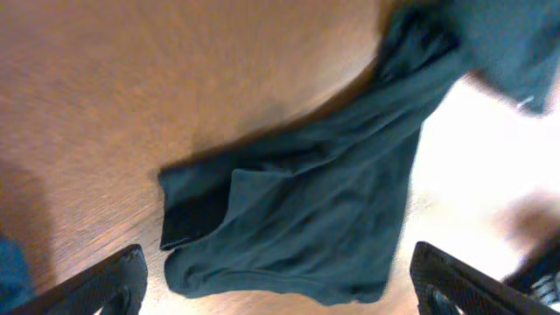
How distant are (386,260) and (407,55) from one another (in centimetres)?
21.4

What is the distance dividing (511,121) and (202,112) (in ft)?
1.17

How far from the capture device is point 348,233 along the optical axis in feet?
0.96

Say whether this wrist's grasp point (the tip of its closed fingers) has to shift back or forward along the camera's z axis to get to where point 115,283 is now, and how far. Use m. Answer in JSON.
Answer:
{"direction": "back", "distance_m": 0.017}

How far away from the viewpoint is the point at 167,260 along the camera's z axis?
246 mm

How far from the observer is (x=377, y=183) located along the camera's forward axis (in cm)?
29.4

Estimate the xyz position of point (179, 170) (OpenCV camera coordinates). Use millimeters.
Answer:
(-85, 10, 237)

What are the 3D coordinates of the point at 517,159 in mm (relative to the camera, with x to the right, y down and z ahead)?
(296, 2, 353)

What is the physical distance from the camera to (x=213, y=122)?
238mm

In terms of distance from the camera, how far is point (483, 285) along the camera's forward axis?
6.5 cm

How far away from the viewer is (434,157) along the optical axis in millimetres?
313

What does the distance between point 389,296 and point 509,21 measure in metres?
0.32

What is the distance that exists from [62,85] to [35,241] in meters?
0.12

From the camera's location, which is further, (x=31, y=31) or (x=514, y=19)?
(x=514, y=19)

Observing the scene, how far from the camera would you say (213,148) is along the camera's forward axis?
0.24 m

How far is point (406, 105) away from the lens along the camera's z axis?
0.887 ft

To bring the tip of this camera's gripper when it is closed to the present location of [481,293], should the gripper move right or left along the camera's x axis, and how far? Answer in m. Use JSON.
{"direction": "right", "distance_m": 0.046}

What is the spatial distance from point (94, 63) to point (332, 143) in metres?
0.20

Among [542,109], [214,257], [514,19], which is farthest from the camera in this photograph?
[542,109]

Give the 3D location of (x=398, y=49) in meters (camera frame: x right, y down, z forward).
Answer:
(0.112, -0.104, 0.271)

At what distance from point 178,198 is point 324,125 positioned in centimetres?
14.4

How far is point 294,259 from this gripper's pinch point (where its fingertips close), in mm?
198

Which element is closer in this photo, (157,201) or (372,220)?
(157,201)

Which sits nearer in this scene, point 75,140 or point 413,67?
point 75,140

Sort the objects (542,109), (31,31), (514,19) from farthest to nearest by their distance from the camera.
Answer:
(542,109) > (514,19) > (31,31)

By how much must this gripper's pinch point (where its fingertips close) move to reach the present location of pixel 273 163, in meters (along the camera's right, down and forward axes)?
(-0.006, -0.029, 0.154)

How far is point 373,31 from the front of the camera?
0.27 m
